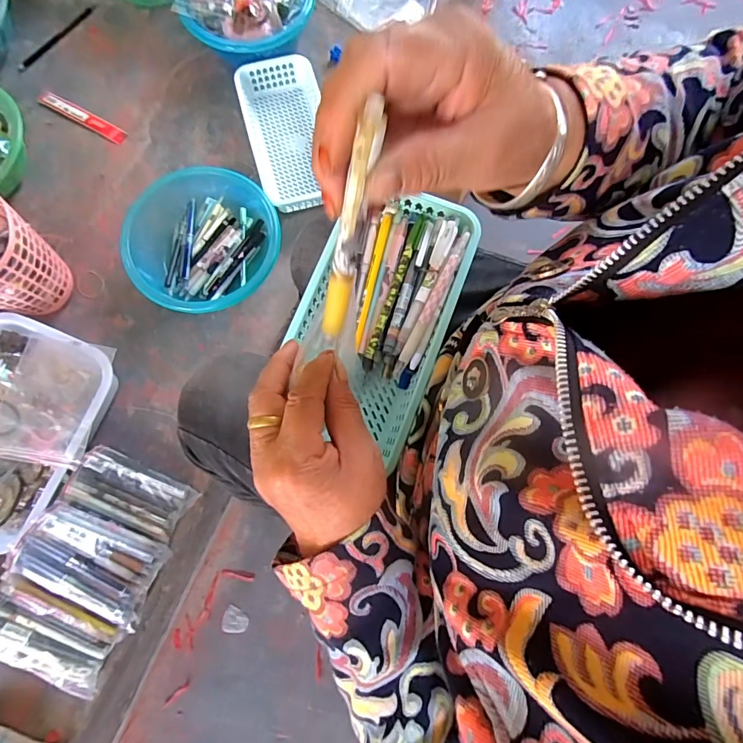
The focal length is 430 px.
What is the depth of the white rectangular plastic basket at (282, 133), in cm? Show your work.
Opposite edges: (270, 58), (307, 208)
Physical span ≈ 26.1 cm
Apparent span = √((307 - 270)² + (208 - 58)²) = 154 px
Depth = focal length · physical span / apparent span = 430 · 26.1 / 154 = 72.9 cm
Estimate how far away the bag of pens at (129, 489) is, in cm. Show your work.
Opposite edges: (75, 470), (179, 520)
Physical span ≈ 16.2 cm
Apparent span = √((179 - 75)² + (520 - 470)²) = 115 px
Depth = focal length · physical span / apparent span = 430 · 16.2 / 115 = 60.6 cm
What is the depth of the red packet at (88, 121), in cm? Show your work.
Opposite edges: (41, 95), (125, 140)
Physical span ≈ 16.6 cm
Apparent span = √((125 - 41)² + (140 - 95)²) = 95 px
Depth = focal length · physical span / apparent span = 430 · 16.6 / 95 = 75.1 cm
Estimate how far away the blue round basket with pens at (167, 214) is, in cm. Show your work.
Opposite edges: (119, 239), (281, 239)
Physical span ≈ 24.7 cm
Apparent span = 281 - 119 = 162 px
Depth = focal length · physical span / apparent span = 430 · 24.7 / 162 = 65.6 cm
